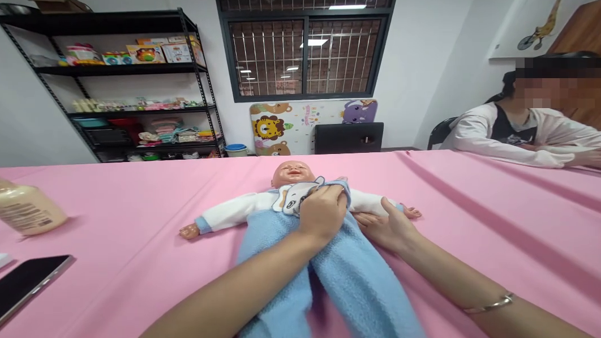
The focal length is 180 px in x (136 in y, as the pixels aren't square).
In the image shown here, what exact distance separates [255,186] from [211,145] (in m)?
1.901

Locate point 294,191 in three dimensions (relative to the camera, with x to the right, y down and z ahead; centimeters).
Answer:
(-1.3, 5.5, 34.2)

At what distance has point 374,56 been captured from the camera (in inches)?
80.75

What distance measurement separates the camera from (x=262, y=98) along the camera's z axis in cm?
209.0

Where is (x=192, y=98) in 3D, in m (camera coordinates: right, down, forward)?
(-1.190, -1.045, 1.841)

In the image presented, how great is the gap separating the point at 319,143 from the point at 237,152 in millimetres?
1079

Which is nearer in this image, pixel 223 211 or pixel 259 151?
pixel 223 211

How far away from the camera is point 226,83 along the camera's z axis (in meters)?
1.881

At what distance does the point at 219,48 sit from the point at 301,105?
1.126 meters

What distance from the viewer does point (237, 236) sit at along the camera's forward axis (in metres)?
0.348

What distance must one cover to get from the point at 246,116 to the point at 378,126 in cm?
172.1

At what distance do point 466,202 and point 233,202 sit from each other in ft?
1.783

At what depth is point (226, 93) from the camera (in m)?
1.955

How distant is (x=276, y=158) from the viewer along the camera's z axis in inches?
29.58

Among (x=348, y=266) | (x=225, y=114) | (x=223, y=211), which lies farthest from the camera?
(x=225, y=114)

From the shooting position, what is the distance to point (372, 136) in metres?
2.632

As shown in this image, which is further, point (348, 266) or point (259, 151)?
point (259, 151)

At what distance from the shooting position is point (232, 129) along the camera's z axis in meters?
2.172

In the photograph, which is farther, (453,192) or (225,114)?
(225,114)

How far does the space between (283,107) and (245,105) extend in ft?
1.462

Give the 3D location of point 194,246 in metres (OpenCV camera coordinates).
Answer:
(-0.196, 0.191, 0.316)

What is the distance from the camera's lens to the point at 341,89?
2379 millimetres

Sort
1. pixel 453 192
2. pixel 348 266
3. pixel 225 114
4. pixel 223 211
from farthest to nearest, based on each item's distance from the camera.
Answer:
pixel 225 114, pixel 453 192, pixel 223 211, pixel 348 266
